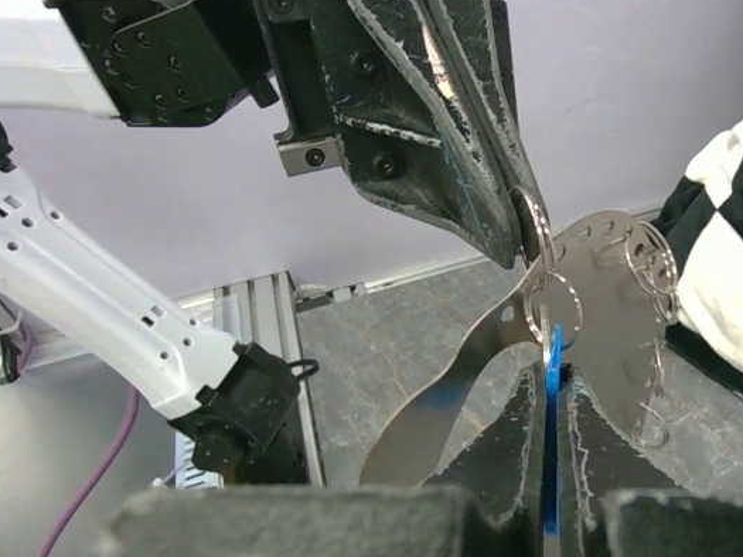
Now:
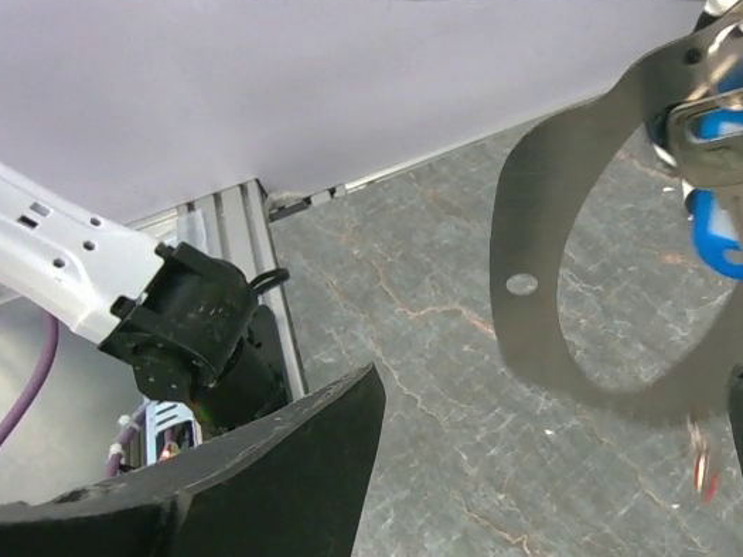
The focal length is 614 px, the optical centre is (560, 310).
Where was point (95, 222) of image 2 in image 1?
[192, 322]
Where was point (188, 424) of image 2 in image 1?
[214, 491]
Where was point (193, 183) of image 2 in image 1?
[231, 270]
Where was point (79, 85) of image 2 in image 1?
[156, 186]
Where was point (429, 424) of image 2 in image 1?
hidden
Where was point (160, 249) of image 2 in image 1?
[236, 347]
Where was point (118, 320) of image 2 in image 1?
[199, 404]
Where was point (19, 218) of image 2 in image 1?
[142, 318]
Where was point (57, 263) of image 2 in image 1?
[163, 355]
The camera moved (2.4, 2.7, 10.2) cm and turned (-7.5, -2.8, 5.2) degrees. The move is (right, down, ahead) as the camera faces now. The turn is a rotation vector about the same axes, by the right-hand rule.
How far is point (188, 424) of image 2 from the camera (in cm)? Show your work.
In image 1: (214, 491)
Lens distortion: small
Corrected for the turn = (214, 491) rotated by (7.5, 2.8, -5.2) degrees = (276, 430)
Shift in x = 276 - 188 = 88 px
Pixels from centre = 276 - 560 = -284 px
Depth = (focal length · move right - pixels from centre · move ahead) / shift = (614 · 2.4 - (-284) · 10.2) / 88 = (1473.6 - (-2896.8)) / 88 = 4370.4 / 88 = 49.7 cm
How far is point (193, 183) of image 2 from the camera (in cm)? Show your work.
In image 1: (231, 270)
Lens distortion: small
Corrected for the turn = (231, 270) rotated by (7.5, 2.8, -5.2) degrees = (259, 219)
Shift in x = 259 - 193 = 66 px
Pixels from centre = 259 - 560 = -301 px
Depth = (focal length · move right - pixels from centre · move ahead) / shift = (614 · 2.4 - (-301) · 10.2) / 66 = (1473.6 - (-3070.2)) / 66 = 4543.8 / 66 = 68.8 cm
